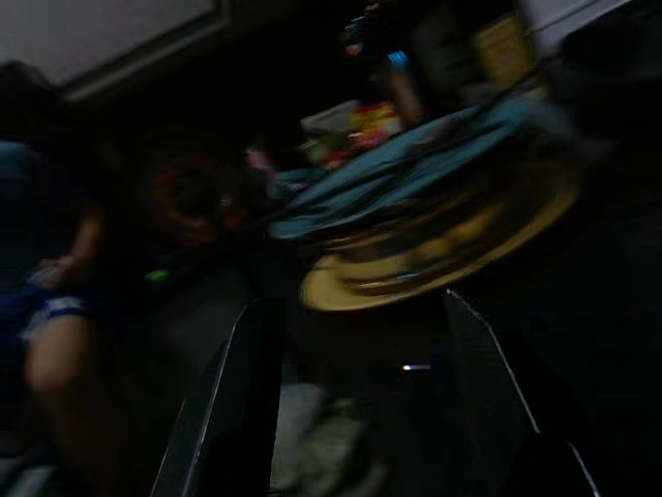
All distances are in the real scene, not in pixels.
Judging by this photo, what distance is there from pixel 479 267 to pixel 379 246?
63 millimetres

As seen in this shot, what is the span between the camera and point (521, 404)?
0.070 metres

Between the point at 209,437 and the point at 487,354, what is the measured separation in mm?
54

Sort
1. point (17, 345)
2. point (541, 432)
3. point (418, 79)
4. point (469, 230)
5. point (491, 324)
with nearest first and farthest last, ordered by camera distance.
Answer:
point (541, 432)
point (491, 324)
point (469, 230)
point (418, 79)
point (17, 345)

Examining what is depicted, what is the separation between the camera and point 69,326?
2.974 feet

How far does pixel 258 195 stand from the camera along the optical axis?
114.2 centimetres

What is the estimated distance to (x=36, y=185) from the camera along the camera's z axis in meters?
1.065

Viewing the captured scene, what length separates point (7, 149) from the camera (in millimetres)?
1039

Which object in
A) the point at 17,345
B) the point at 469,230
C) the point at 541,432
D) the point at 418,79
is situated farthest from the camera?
the point at 17,345

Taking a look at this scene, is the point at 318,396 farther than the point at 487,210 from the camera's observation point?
Yes

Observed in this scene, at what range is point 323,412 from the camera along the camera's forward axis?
1.009 metres

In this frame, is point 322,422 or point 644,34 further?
point 322,422

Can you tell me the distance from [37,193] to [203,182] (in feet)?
1.388

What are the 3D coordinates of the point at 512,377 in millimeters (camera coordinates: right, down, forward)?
(32, 25, 74)

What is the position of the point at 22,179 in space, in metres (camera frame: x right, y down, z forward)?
(-0.774, -0.148, 1.041)

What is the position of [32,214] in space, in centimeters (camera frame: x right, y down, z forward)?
(-75.7, -6.1, 105.3)

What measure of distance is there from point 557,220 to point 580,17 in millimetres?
250

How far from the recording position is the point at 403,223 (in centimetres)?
25.5

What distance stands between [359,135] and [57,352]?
0.840 m

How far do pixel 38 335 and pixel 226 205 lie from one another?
50.8 centimetres

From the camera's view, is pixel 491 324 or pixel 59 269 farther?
pixel 59 269

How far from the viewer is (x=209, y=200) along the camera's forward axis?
109.1 centimetres

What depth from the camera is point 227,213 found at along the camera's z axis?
3.633 ft
